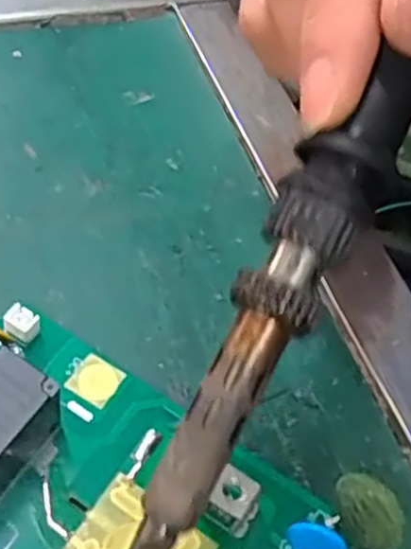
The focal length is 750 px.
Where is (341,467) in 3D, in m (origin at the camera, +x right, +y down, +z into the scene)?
(0.034, 0.048, 0.200)

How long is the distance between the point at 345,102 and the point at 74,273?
10.0 centimetres

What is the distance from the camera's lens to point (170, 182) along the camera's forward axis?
0.25 meters

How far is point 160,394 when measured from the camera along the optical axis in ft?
0.65

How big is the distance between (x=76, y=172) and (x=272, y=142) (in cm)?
6.8

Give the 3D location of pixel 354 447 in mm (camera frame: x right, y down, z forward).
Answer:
(38, 43, 203)

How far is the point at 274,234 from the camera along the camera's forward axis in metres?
0.16

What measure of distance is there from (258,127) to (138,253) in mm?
69

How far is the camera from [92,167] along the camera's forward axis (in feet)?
0.80

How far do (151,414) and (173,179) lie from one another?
8.6cm

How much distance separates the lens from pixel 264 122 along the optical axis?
0.26 metres

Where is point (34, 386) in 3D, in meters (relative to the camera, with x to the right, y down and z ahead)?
(-0.039, 0.025, 0.171)

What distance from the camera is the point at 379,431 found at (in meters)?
0.20

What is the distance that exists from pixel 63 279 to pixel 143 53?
109mm

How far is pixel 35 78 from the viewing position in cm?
26.5

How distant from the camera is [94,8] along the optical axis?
0.29 meters

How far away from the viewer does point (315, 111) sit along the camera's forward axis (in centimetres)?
15.7

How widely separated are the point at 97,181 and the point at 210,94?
0.193 feet
